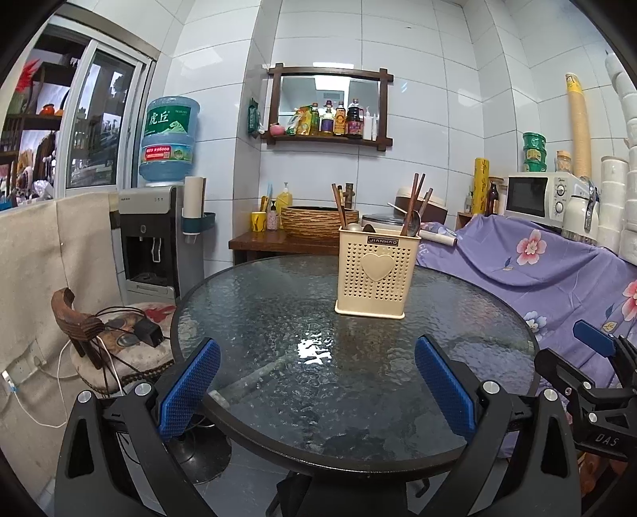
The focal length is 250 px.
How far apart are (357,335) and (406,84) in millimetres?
1606

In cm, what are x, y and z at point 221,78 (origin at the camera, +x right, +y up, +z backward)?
(-48.1, 94.1, -87.8)

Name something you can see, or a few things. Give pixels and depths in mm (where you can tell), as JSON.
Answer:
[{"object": "cream perforated utensil holder", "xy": [376, 274], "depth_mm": 420}, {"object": "water dispenser", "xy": [155, 238]}, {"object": "round glass table", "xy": [278, 318]}, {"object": "woven basket", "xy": [318, 221], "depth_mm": 1044}, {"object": "purple floral cloth", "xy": [557, 271]}, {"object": "microwave", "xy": [537, 195]}]

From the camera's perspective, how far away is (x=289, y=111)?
1.292m

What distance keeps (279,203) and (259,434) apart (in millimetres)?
1310

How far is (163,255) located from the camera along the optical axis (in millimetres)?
870

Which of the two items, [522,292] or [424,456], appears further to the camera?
[522,292]

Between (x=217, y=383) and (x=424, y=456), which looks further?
(x=217, y=383)

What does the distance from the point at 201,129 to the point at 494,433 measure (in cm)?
132.6

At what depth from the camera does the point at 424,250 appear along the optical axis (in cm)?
102.4

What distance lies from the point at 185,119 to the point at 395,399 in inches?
45.69

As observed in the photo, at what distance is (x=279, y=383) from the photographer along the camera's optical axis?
0.884ft

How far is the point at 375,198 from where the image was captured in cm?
142.2

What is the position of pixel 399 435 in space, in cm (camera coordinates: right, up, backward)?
(8.3, -17.1, -19.4)

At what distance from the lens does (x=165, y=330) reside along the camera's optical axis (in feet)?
1.646

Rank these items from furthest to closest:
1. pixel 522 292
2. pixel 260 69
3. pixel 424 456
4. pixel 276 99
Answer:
pixel 276 99, pixel 260 69, pixel 522 292, pixel 424 456

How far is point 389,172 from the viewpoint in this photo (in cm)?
137.1

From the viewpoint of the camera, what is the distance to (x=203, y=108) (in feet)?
3.039
